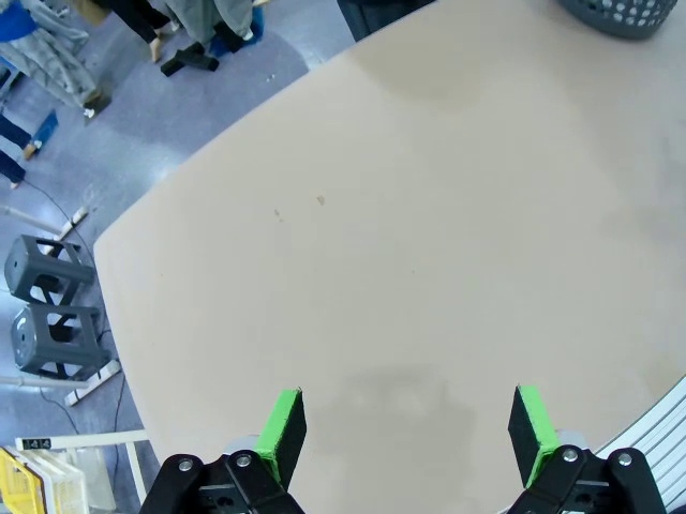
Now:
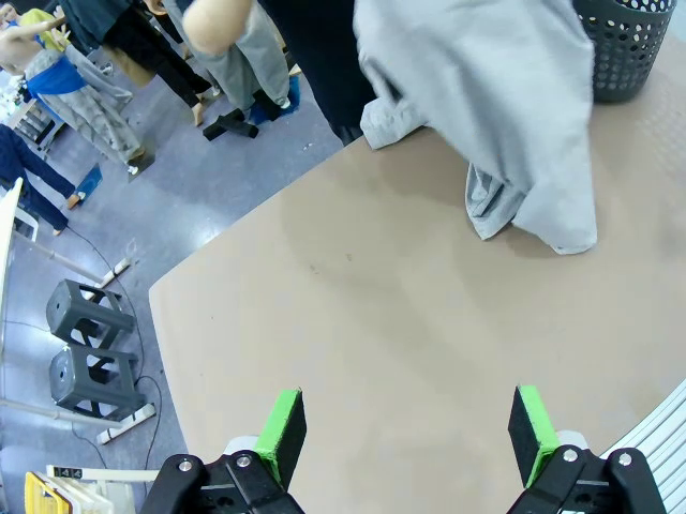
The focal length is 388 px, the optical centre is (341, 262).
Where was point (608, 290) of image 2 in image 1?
[626, 250]
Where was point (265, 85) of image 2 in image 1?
[226, 16]
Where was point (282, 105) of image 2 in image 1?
[244, 36]
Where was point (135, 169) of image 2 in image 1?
[91, 112]
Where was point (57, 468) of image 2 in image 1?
[25, 440]
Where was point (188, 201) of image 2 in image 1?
[145, 142]
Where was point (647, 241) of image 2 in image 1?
[667, 197]
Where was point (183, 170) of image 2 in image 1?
[140, 109]
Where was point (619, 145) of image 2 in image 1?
[634, 86]
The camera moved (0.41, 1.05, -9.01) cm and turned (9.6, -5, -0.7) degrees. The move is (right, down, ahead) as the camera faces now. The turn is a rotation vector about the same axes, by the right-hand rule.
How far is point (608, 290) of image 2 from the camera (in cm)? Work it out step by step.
Match in image 1: (626, 250)
Lens distortion: too large to triangulate
Estimated depth: about 38.9 cm
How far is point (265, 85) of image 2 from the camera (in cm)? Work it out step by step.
Match in image 1: (226, 16)
Lens distortion: too large to triangulate
Estimated depth: about 189.7 cm
